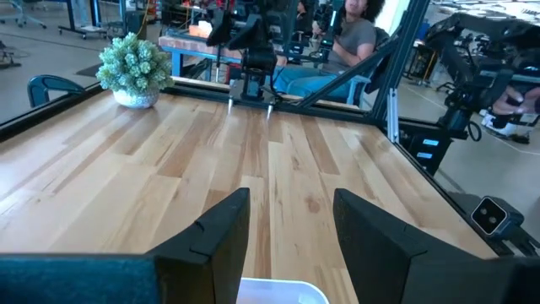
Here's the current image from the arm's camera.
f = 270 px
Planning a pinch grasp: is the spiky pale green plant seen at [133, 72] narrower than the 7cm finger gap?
Nope
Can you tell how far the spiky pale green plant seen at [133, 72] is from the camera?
Close to 0.53m.
